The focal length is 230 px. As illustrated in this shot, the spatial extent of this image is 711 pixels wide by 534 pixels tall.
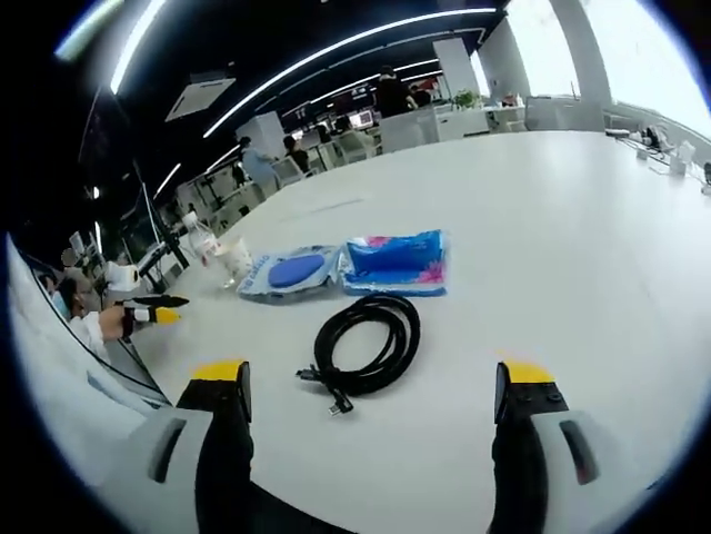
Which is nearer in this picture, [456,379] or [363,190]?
[456,379]

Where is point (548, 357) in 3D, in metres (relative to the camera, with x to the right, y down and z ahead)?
(0.141, 0.078, 0.133)

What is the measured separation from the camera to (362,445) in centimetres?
13.3

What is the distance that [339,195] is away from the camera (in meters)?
0.682

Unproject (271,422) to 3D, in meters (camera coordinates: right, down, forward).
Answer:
(-0.091, 0.152, 0.166)

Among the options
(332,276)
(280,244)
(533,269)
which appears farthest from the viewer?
(280,244)

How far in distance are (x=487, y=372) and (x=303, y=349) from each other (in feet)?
0.600

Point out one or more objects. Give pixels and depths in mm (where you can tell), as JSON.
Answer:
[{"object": "blue packet", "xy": [397, 261], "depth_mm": 281}, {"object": "cup", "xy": [236, 258], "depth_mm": 376}, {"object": "black cable", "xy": [367, 340]}]

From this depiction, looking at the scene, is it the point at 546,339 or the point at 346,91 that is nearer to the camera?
the point at 546,339

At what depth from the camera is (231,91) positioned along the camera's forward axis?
2.856m

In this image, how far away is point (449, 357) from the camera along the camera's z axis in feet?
0.570

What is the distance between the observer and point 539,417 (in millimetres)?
51

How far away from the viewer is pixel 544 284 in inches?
7.44

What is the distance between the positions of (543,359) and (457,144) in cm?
88.6

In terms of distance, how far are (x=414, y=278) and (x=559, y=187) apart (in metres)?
0.354

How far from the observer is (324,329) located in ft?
0.766

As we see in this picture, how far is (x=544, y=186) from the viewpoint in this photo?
1.121 ft

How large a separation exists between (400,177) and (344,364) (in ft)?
1.813
